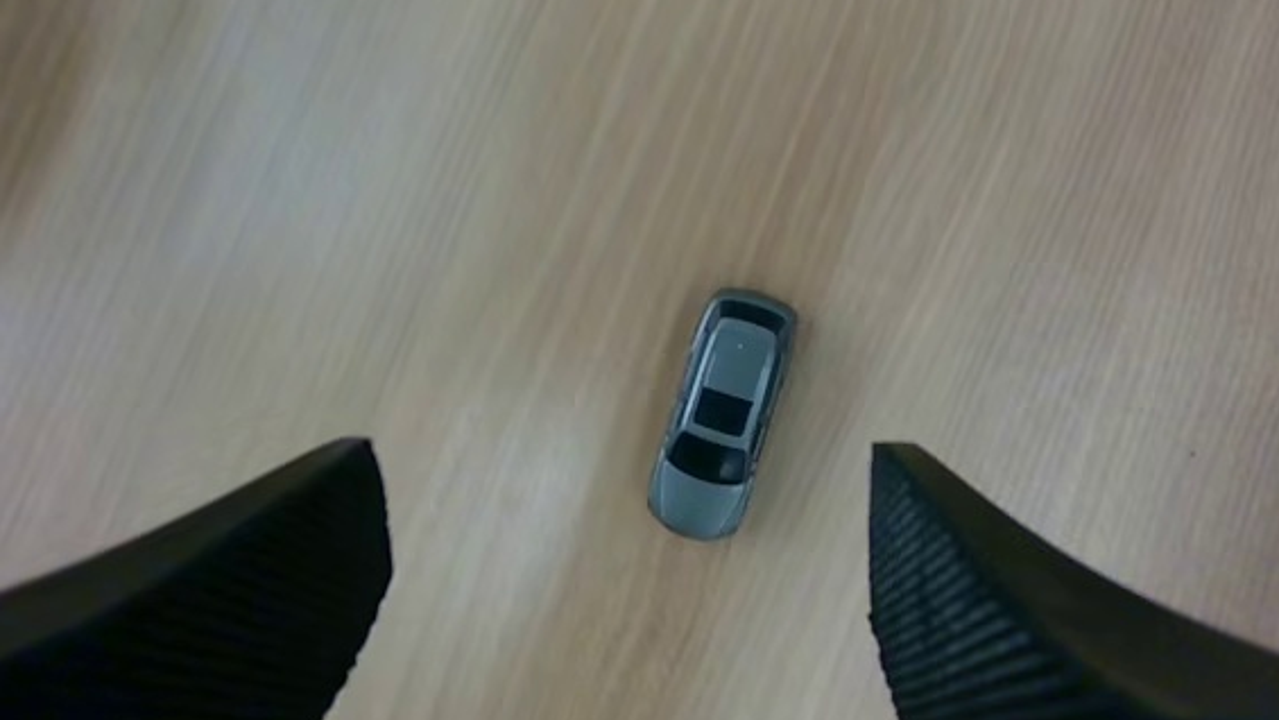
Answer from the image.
To fit around the car at pixel (707,463), the fingers should spread 2.6 cm.
The physical length of the car at pixel (707,463) comes to roughly 6.7 cm.
The car at pixel (707,463) appears at a camera distance of 23.0 cm.
